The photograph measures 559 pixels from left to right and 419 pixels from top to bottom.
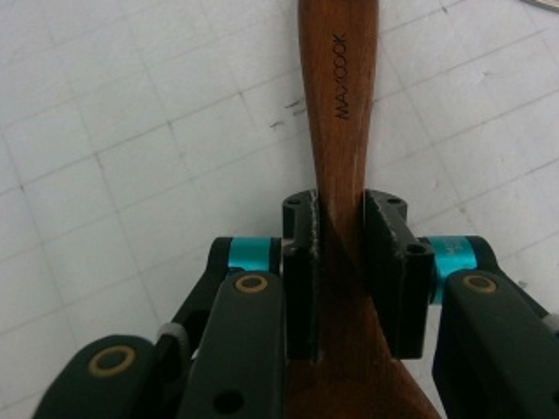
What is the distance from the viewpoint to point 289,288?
0.237ft

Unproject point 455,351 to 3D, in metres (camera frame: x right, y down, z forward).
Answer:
(0.029, 0.024, 0.061)

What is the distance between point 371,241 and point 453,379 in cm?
3.3

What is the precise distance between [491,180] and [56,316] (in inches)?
5.24

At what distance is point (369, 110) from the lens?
0.094m

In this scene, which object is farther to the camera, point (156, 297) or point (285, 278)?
point (156, 297)

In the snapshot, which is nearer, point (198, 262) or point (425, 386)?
point (425, 386)

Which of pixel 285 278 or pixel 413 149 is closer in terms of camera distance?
pixel 285 278

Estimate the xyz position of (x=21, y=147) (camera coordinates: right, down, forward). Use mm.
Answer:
(-79, -19, 120)

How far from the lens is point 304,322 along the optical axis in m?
0.073

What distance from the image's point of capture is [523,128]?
110 millimetres

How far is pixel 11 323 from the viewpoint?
0.372ft

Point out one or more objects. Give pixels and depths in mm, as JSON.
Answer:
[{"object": "handle", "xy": [338, 105], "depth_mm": 91}]

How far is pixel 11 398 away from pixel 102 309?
3.4cm

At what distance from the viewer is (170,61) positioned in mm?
121

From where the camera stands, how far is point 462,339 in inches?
2.30

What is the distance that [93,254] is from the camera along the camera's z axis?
114mm

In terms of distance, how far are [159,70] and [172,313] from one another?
0.074 metres
